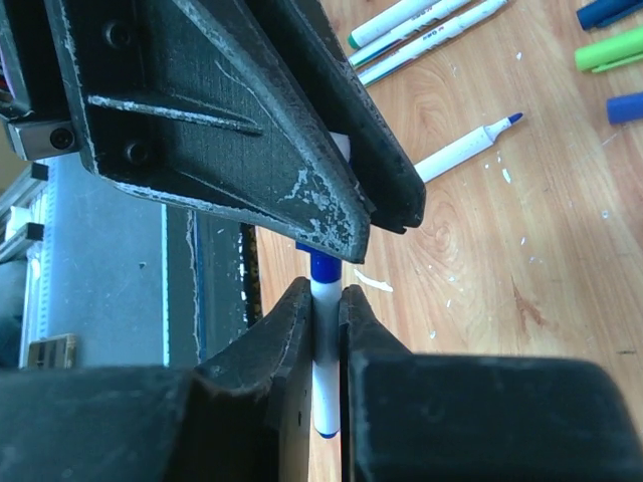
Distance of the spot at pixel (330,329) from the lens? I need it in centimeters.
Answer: 12.6cm
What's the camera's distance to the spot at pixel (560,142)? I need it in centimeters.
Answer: 21.8cm
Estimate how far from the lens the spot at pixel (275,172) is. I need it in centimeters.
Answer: 10.0cm
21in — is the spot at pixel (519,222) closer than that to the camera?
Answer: yes
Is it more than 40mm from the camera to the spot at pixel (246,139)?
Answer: yes
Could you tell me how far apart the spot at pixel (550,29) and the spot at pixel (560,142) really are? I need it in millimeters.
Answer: 66mm
